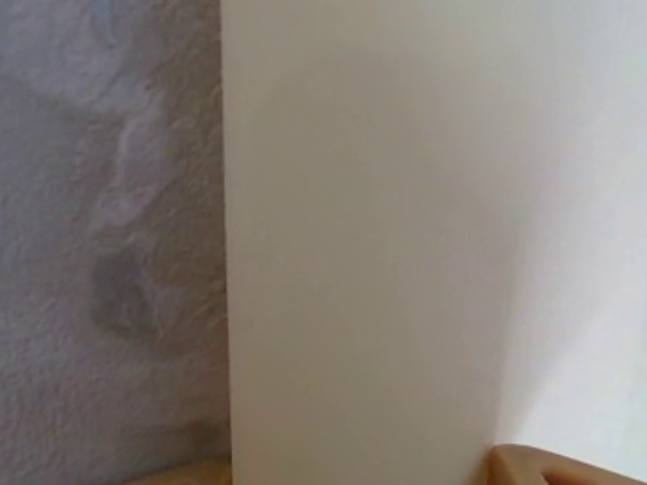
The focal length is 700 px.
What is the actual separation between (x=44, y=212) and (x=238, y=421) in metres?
0.033

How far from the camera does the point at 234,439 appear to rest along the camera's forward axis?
8.7 centimetres

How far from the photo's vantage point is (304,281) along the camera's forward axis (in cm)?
7.7

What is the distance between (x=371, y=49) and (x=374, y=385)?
0.037 m

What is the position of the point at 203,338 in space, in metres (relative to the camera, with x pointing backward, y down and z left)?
(-0.084, 0.011, 0.014)

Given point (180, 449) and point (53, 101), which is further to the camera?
point (180, 449)

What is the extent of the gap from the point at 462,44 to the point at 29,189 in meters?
0.047

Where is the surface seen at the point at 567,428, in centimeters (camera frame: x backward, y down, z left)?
(-11.5, 3.1, -4.1)

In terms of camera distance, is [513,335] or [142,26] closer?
[142,26]

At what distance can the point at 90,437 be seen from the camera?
0.081 meters

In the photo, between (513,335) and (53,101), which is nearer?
(53,101)

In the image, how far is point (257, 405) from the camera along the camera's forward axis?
8.2cm

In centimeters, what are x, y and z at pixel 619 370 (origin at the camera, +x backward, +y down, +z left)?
(-12.0, 2.2, -5.2)

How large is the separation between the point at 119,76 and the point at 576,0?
0.055 m

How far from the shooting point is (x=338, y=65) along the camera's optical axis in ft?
0.233

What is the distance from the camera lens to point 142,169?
0.074m

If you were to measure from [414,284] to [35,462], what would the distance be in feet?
0.153

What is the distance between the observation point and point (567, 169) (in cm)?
9.3

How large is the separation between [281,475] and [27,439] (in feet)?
0.093

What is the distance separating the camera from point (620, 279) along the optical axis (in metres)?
0.111

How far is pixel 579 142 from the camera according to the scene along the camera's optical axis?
93mm
